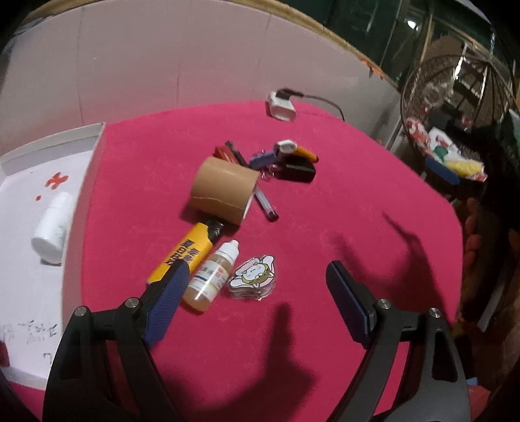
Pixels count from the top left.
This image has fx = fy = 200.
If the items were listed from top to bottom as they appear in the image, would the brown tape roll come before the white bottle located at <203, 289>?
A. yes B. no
A
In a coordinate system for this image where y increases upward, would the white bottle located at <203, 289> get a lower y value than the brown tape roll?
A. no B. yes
B
